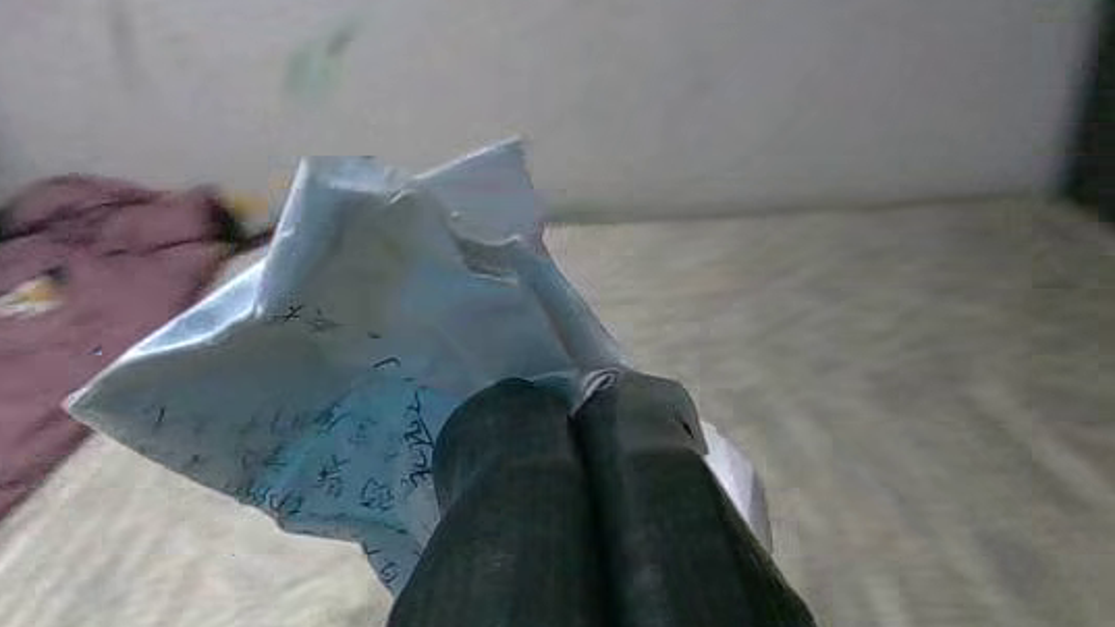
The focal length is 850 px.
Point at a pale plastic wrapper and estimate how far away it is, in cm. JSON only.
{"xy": [300, 393], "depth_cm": 10.8}
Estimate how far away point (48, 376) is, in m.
0.969
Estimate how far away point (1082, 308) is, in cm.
93.5
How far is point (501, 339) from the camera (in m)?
0.104
